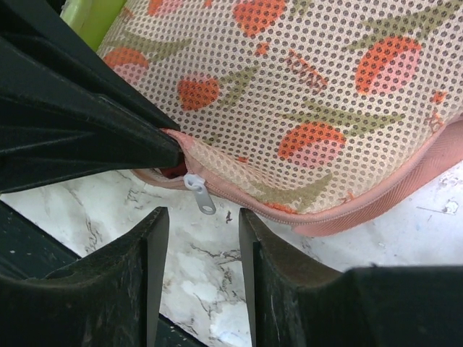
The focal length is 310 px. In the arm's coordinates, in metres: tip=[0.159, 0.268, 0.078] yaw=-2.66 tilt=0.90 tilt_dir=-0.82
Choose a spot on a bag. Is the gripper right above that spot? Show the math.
Bag: pixel (332, 97)
Going straight down, the gripper lands at: (202, 214)
Error right in the image ≈ 0.059 m
Error up in the image ≈ 0.053 m
Image right, in the arm's axes = (cos(yaw), sin(yaw)) = (cos(-2.66), sin(-2.66)) = (-0.886, -0.463)
Image up, in the arm's axes = (-sin(yaw), cos(yaw)) = (0.463, -0.886)
Move = error right * image right + error up * image up = 0.059 * (-0.886, -0.463) + 0.053 * (0.463, -0.886) = (-0.028, -0.074) m
Target = tip + move = (0.159, 0.268) + (-0.028, -0.074) = (0.131, 0.194) m
Length of the move = sqrt((-0.028)^2 + (-0.074)^2) = 0.079 m
Lined up (within 0.02 m)? 0.079 >= 0.02, so no
